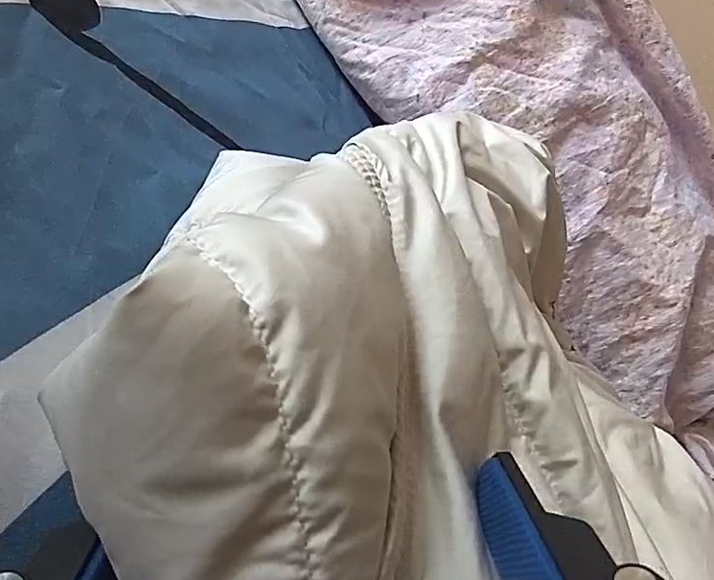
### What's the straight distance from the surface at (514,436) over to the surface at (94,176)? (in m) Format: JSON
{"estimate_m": 0.136}

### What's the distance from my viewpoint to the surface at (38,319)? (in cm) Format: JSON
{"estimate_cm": 12.4}

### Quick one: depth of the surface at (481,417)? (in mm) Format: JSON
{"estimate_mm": 120}

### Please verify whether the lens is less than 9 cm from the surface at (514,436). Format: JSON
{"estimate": false}

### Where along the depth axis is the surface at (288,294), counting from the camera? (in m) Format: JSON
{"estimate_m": 0.088}

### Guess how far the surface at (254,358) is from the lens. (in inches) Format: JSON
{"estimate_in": 3.2}

